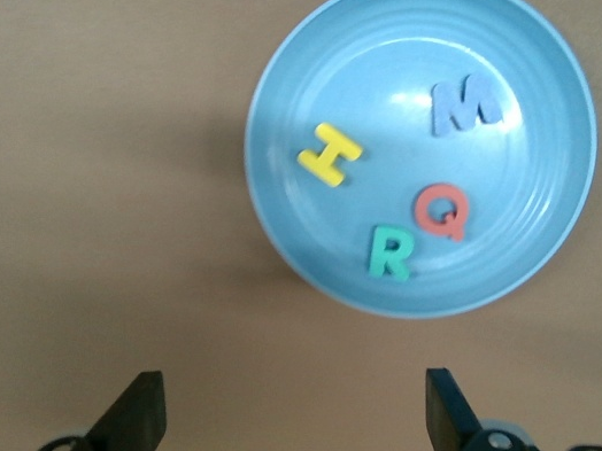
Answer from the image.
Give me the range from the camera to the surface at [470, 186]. 10.5 in
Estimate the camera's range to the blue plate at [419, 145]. 10.5 in
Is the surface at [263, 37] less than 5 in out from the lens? no
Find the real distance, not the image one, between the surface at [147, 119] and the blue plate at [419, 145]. 7.2 in
